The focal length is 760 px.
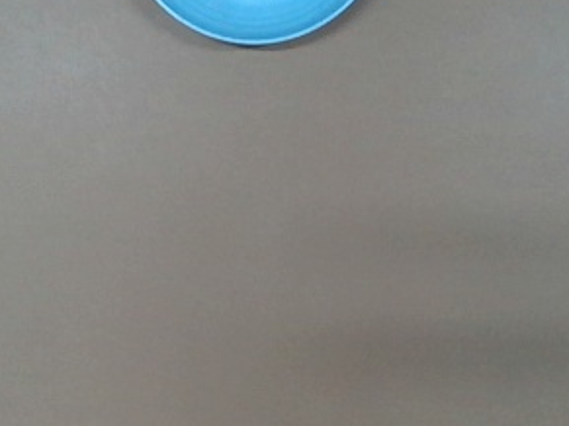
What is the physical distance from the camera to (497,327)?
627 millimetres

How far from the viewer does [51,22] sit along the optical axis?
0.583 meters

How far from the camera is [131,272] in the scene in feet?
1.991

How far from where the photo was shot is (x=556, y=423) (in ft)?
2.094

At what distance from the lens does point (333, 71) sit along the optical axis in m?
0.598

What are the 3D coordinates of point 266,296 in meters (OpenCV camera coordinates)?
(-0.015, 0.068, 0.614)

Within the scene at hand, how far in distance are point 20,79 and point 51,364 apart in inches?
9.11

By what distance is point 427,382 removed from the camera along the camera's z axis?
62.9 cm

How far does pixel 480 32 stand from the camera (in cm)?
60.0

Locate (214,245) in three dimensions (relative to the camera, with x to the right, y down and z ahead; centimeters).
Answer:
(-5.7, 2.6, 60.8)

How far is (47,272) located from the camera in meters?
0.604

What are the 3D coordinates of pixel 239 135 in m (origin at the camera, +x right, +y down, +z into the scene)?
(-0.036, -0.060, 0.600)

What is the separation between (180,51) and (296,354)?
259 mm

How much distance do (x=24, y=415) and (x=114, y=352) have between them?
0.313 feet

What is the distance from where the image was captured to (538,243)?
621 mm

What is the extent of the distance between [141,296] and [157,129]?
5.28 inches

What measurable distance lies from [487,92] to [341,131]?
11.8 centimetres

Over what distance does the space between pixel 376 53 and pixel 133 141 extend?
0.200 metres
